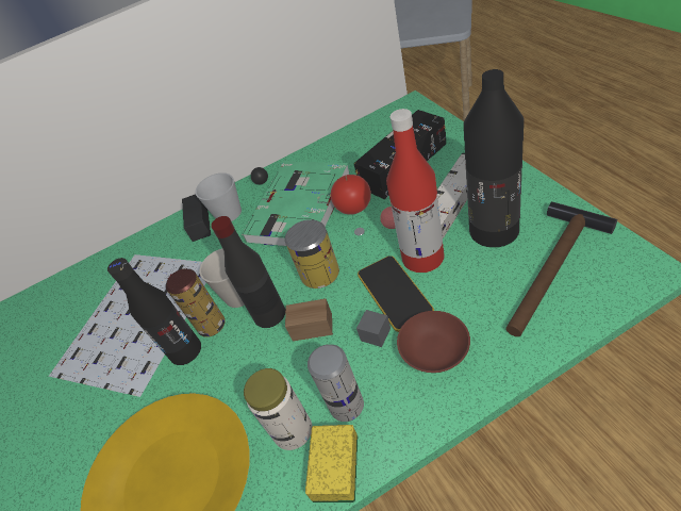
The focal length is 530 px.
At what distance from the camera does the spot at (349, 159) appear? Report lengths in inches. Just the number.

47.1

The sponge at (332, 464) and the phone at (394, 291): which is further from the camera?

phone

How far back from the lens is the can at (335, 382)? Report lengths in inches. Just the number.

27.1

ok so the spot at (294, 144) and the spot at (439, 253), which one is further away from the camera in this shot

spot at (294, 144)

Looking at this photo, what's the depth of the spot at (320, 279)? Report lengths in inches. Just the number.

36.9

